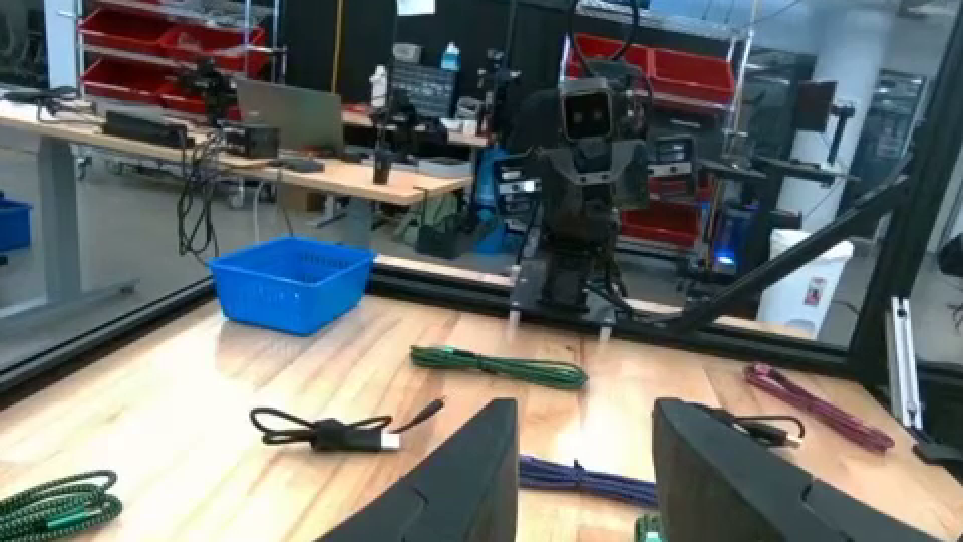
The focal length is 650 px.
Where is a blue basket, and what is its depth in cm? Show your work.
Position in the image: (265, 284)
Edge pixels: (210, 268), (360, 298)
Apparent span = √((360 - 210)² + (298 - 268)²) = 153 px
Real span ≈ 15.2 cm
Depth = focal length · real span / apparent span = 650 · 15.2 / 153 = 64.6 cm
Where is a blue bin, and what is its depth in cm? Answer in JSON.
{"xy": [7, 213], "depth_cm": 283.3}
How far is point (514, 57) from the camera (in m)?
4.555
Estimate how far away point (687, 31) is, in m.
4.346
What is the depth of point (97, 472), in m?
0.365
